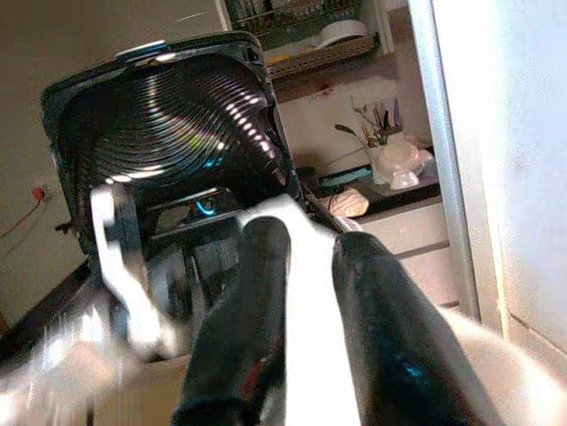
Question: Tell me the distance between the camera and pixel <494, 281>.
Answer: Approximately 13.9 inches

Question: depth check: pixel <463, 103> vs pixel <208, 216>, which is farther
Answer: Pixel <208, 216>

Question: So which is further, pixel <468, 99> or pixel <270, 161>?
Answer: Pixel <270, 161>

Question: what depth is pixel <200, 209> at
Answer: Approximately 31.3 inches

Question: Find the real distance, not the image one, between pixel <208, 216> and pixel <494, 281>.
Answer: Approximately 23.3 inches

Question: From this vantage point, how far off is pixel <198, 106>?
Answer: Approximately 28.8 inches

Question: Please give distance of pixel <468, 99> from pixel <198, 106>.
Answer: Approximately 21.8 inches

Question: how far away is pixel <270, 161> from pixel <463, 103>
Answer: Approximately 20.0 inches

